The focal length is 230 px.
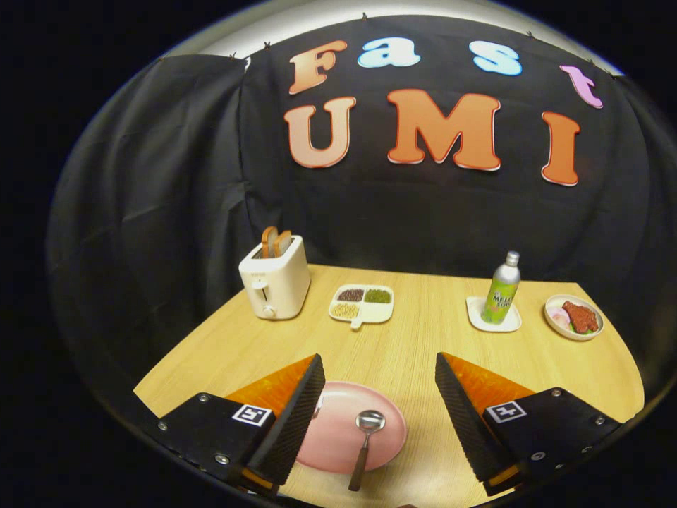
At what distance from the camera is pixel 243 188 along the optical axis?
0.93 meters

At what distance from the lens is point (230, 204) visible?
899 mm

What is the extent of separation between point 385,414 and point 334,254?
730 millimetres

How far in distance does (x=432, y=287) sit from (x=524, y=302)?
10.58 inches

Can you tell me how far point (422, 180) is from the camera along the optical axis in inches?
25.97

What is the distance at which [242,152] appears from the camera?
2.843ft

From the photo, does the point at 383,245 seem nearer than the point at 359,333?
No

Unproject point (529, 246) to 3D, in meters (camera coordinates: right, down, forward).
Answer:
(0.632, -0.038, 0.579)

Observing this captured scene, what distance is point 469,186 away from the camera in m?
0.60

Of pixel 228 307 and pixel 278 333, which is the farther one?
pixel 228 307

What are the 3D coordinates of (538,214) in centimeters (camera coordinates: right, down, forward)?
(62.8, -15.8, 52.6)

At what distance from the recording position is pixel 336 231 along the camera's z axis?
0.88 m

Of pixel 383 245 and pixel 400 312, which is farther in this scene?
pixel 383 245

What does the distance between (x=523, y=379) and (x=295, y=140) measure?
104.3cm

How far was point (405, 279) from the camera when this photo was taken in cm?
66.0

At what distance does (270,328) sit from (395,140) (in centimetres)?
71.1

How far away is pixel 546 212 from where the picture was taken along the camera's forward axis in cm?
50.9

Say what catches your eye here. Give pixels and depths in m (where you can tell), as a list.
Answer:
- wooden table (417, 338): 0.418 m
- pink plate (345, 437)
